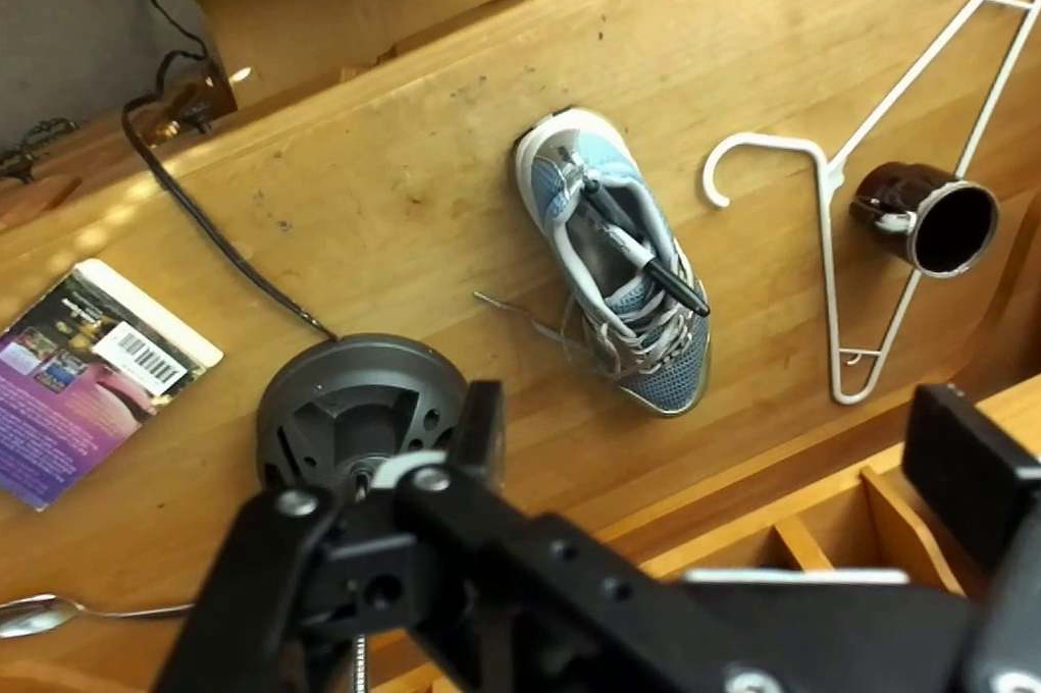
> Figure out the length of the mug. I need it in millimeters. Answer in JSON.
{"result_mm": 105}
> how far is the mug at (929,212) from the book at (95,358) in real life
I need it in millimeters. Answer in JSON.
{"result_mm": 608}
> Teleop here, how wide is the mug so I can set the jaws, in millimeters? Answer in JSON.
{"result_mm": 71}
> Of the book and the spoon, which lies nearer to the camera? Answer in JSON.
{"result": "book"}
